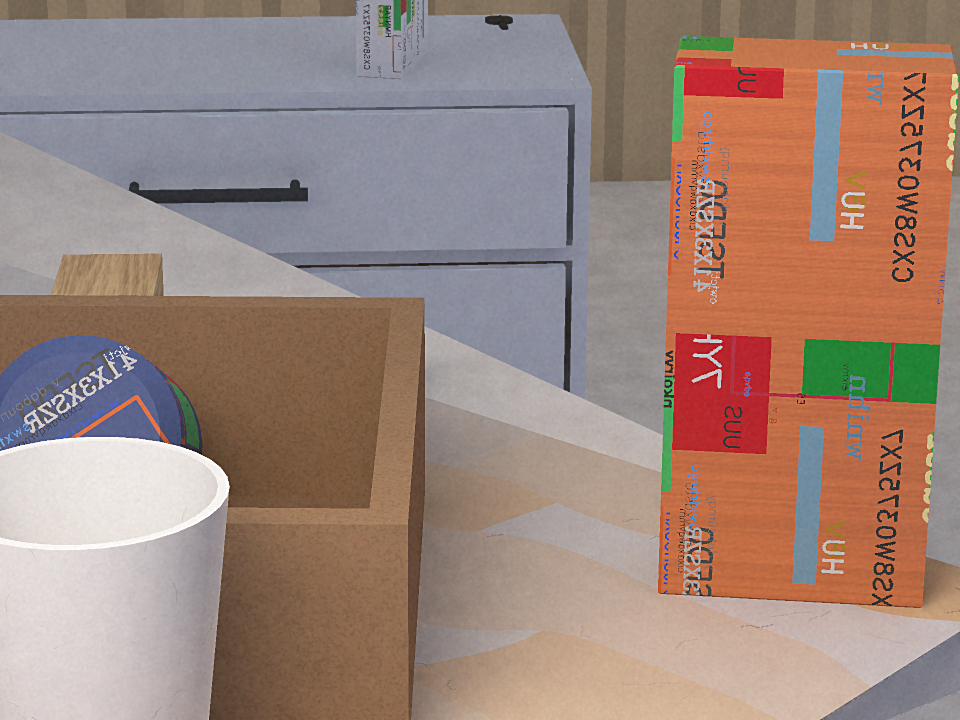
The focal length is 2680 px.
In this picture, how far from the camera is the box at (804, 317)? Tell me briefly. -> Along the camera's viewing axis, the box at (804, 317) is 33.7 inches out.
In this picture, how far from the camera is the spot at (705, 204)? Tell me briefly. -> Along the camera's viewing axis, the spot at (705, 204) is 33.3 inches out.
In this picture, how far from the camera is the spot at (379, 701)? Tell me briefly. -> Along the camera's viewing axis, the spot at (379, 701) is 30.8 inches out.
In this picture, how far from the camera is the spot at (40, 505)? Tell me briefly. -> Along the camera's viewing axis, the spot at (40, 505) is 29.0 inches out.
